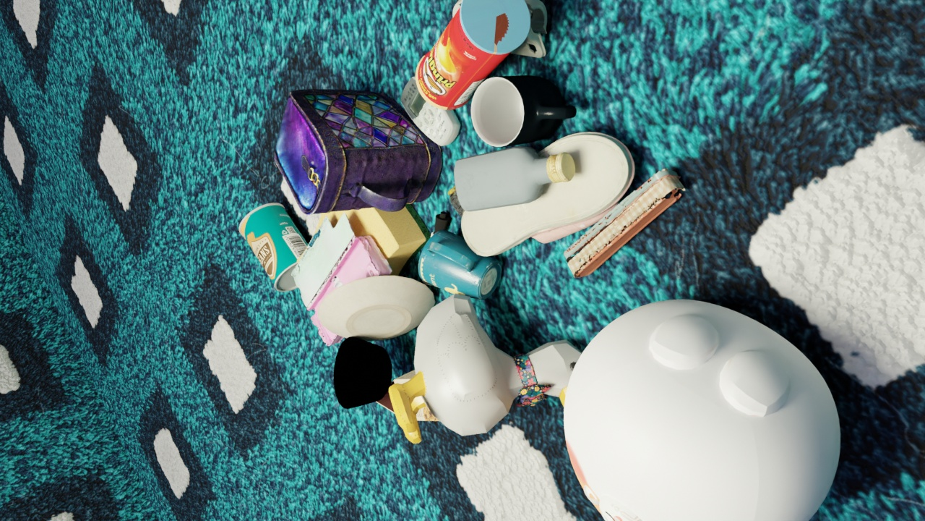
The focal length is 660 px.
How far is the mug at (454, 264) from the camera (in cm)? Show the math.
Endpoints: (421, 248), (498, 285)
True size ≈ 12.4 cm
Apparent size = √((498 - 421)² + (285 - 248)²) = 85 px
Distance = focal length × true size / apparent size = 660 × 12.4 / 85 = 96.3 cm
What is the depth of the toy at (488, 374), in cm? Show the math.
Endpoints: (416, 330), (560, 395)
True size ≈ 21.6 cm
Apparent size = √((560 - 416)² + (395 - 330)²) = 158 px
Distance = focal length × true size / apparent size = 660 × 21.6 / 158 = 90.2 cm
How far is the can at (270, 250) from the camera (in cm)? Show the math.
Endpoints: (249, 212), (296, 288)
True size ≈ 17.4 cm
Apparent size = √((296 - 249)² + (288 - 212)²) = 89 px
Distance = focal length × true size / apparent size = 660 × 17.4 / 89 = 129.0 cm
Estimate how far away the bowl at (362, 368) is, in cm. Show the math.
Endpoints: (354, 337), (354, 407)
True size ≈ 11.5 cm
Apparent size = 407 - 337 = 70 px
Distance = focal length × true size / apparent size = 660 × 11.5 / 70 = 108.4 cm
